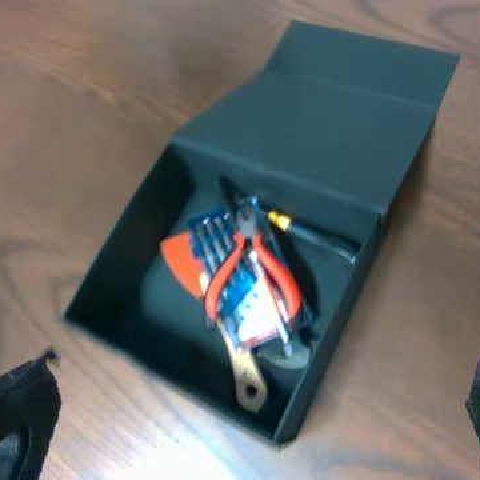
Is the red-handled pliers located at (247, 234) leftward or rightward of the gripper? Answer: Left
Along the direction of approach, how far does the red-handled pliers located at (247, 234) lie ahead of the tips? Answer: 26.3 centimeters
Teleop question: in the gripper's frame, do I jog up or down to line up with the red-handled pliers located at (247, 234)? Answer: Down
